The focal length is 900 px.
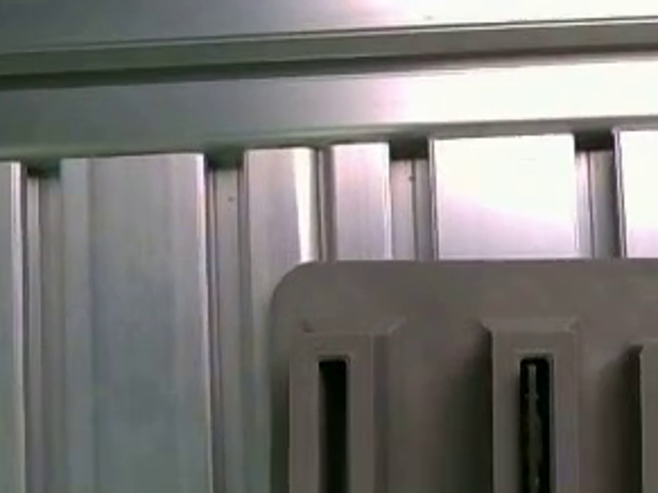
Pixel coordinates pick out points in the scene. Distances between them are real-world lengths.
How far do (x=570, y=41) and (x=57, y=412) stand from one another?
133 millimetres

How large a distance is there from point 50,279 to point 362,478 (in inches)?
3.29

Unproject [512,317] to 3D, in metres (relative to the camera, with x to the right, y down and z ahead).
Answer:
(0.037, 0.014, 0.178)

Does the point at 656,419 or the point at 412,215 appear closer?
the point at 656,419

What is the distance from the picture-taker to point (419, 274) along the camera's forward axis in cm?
18.2

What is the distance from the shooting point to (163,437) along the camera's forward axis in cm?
19.2

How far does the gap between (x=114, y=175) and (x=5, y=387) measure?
5.0cm

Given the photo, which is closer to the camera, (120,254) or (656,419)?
(656,419)

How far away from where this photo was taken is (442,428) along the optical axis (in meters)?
0.18

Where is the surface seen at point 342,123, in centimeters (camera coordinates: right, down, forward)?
(0.3, -2.6, 19.3)

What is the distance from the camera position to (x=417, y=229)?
191mm

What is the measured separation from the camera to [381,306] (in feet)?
0.60

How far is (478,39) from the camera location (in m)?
0.19

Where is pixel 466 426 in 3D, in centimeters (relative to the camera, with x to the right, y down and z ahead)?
(2.8, 3.6, 17.8)

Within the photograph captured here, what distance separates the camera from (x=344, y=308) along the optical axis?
18.4cm

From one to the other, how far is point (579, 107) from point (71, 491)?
133mm

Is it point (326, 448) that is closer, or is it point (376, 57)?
point (326, 448)

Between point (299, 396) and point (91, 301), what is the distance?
59 mm

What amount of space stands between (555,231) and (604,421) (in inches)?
1.60

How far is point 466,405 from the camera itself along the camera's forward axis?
17.8 cm

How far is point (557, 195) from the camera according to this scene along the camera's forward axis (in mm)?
185
